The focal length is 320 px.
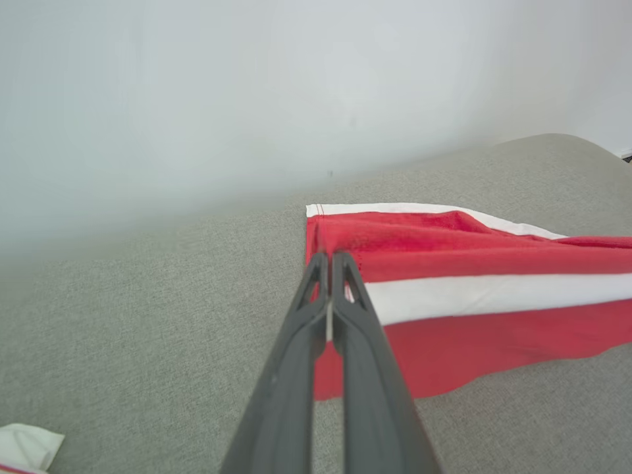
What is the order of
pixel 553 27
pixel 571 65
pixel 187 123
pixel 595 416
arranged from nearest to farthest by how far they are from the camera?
pixel 595 416, pixel 187 123, pixel 553 27, pixel 571 65

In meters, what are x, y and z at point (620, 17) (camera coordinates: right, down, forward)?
(0.566, -0.408, 0.535)

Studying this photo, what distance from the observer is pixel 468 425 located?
203 mm

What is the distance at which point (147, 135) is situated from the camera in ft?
1.242

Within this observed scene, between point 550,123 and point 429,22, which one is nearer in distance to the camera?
point 429,22

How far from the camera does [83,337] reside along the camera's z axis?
0.229 m

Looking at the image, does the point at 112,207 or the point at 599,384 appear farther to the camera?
the point at 112,207

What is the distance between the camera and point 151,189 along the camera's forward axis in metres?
0.431

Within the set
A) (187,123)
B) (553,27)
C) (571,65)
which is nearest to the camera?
(187,123)

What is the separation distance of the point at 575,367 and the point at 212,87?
0.437 meters

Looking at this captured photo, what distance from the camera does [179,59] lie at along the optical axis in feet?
1.090

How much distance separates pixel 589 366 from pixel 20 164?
57.3 centimetres

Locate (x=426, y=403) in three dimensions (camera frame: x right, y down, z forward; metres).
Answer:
(0.072, 0.109, 0.210)

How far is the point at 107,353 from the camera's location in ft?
0.726

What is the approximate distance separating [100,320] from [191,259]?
7.8 centimetres

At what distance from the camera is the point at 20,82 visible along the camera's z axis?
0.292m

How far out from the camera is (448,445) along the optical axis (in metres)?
0.195

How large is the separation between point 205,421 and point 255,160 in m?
0.349

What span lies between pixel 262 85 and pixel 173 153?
14.1 centimetres

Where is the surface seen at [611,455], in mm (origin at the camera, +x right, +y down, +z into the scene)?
(196, 146, 199)

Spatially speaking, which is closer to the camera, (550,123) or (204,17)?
(204,17)

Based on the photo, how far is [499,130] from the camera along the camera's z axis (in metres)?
0.637

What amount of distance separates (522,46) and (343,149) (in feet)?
1.125
